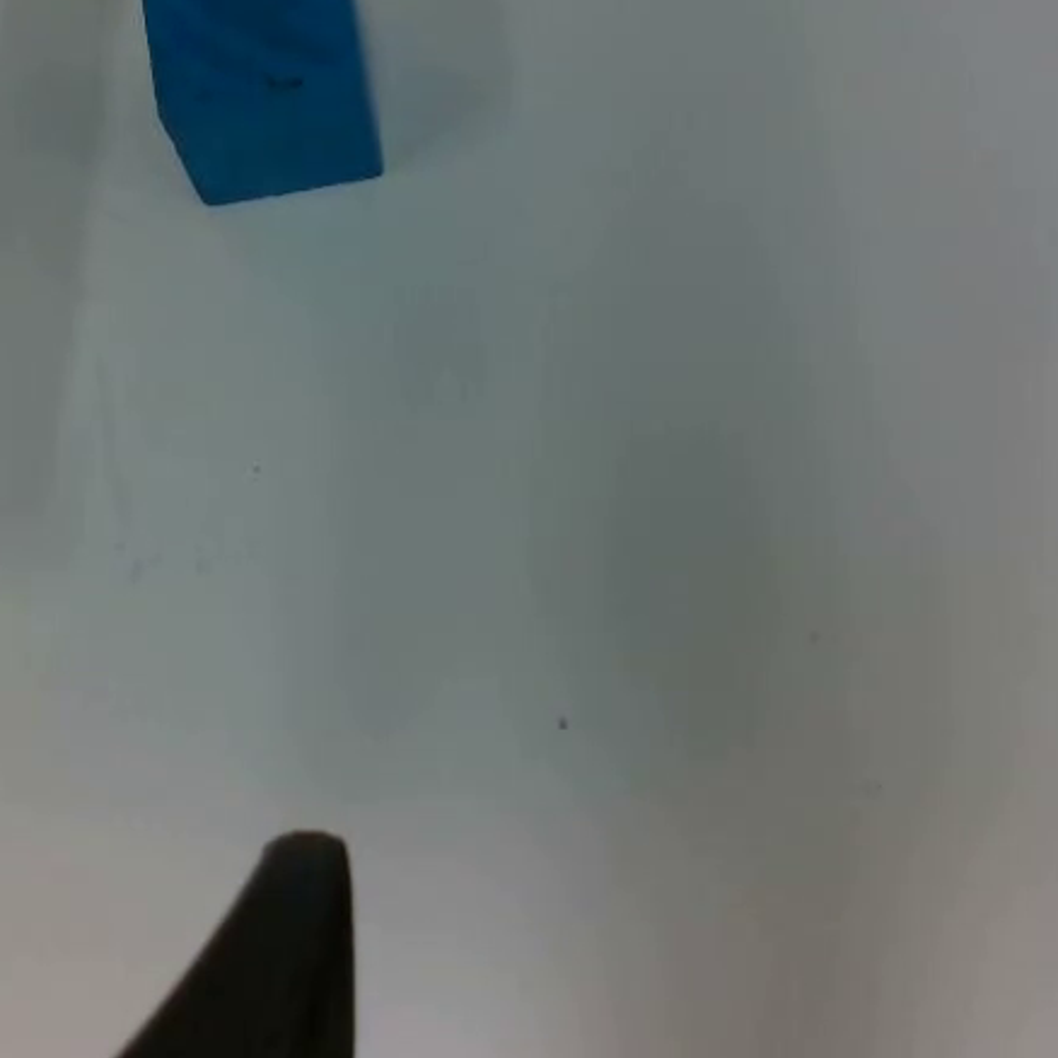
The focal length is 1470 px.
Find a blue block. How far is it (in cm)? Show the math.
Location: (259, 51)
Opposite edges: (153, 71), (360, 36)
Span in the image = sqrt((360 - 153)^2 + (71 - 36)^2) = 210 px
Real span: about 5.0 cm
Distance from the camera = focal length * real span / span in the image = 1470 * 5.0 / 210 = 35.0 cm
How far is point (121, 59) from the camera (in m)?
0.406
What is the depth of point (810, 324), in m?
0.374
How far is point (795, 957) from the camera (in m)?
0.339
